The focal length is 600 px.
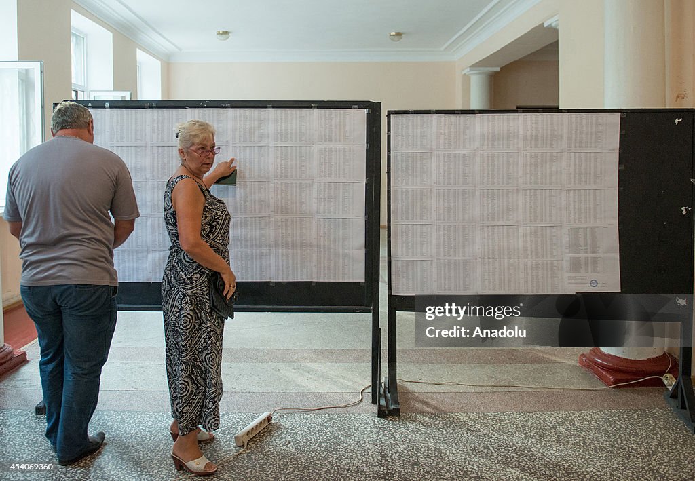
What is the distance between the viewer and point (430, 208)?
9.50 ft

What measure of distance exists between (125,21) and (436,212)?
684 centimetres

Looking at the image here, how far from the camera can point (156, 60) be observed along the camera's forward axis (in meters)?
10.4

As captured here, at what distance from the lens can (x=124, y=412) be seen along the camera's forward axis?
9.48ft

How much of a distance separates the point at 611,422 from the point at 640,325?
605mm

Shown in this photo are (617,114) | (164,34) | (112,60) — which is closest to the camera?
(617,114)

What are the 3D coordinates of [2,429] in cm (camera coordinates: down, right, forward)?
(84, -154, 266)

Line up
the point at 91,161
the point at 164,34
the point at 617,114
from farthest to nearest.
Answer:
the point at 164,34, the point at 617,114, the point at 91,161

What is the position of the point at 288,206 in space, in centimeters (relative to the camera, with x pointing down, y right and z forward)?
(-16, -29, 288)

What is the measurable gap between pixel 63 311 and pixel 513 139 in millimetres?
2111

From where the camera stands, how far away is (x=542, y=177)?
288 cm

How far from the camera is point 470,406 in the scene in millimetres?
2988

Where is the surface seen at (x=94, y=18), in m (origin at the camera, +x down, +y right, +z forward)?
(-2.69, -3.08, 7.24)

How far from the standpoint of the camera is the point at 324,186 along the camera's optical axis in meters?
2.87

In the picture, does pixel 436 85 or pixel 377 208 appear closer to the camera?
pixel 377 208

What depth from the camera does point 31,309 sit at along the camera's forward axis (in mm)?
2285

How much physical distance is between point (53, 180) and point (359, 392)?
1.84m

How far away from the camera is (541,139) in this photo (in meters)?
2.87

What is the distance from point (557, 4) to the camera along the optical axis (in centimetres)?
604

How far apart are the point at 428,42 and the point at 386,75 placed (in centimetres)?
115

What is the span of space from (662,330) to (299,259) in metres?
2.00

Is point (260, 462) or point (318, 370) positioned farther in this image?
point (318, 370)

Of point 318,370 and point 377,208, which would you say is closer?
point 377,208
